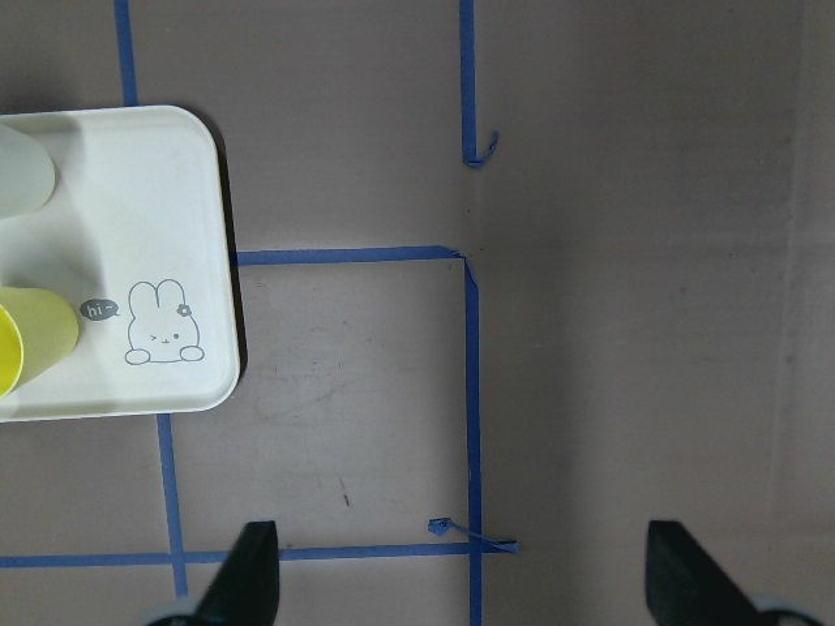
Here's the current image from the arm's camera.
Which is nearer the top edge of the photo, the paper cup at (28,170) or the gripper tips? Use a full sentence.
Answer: The paper cup at (28,170) is nearer the top of the photo than the gripper tips.
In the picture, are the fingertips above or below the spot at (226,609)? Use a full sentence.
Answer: In the picture, the fingertips are above the spot at (226,609).
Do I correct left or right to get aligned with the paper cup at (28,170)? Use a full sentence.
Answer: To reach the paper cup at (28,170), the hand has to go left.
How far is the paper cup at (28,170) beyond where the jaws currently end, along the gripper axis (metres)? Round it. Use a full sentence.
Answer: Only counting the approach direction, the paper cup at (28,170) is forward of the fingertip plane by 0.25 m.
